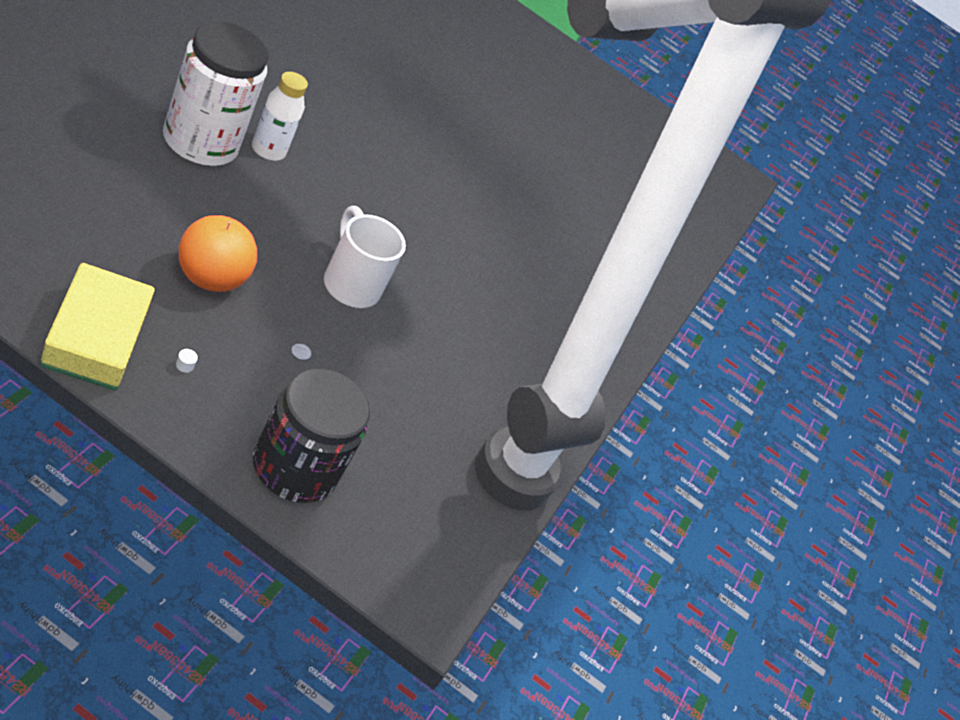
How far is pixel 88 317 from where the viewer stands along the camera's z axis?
1186mm

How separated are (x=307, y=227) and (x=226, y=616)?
0.918m

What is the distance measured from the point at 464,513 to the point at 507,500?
0.048m

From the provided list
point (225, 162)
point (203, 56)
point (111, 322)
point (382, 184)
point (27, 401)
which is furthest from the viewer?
point (27, 401)

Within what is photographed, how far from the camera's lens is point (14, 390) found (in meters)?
2.235

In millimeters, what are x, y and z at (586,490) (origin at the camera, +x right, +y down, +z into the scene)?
(222, 273, 2641)

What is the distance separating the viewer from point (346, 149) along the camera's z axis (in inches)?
61.58

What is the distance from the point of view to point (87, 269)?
1223mm

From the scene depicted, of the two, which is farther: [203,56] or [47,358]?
[203,56]

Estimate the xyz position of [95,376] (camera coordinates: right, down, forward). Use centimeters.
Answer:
(-35.7, 1.5, 117.5)

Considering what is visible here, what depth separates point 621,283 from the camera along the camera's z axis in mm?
1123

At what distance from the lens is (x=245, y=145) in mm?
1492

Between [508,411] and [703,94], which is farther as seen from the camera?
[508,411]

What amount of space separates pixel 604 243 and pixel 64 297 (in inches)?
28.04

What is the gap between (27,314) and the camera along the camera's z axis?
1206 millimetres

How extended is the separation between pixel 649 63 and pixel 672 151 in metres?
3.010

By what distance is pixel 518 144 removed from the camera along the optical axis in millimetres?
1722
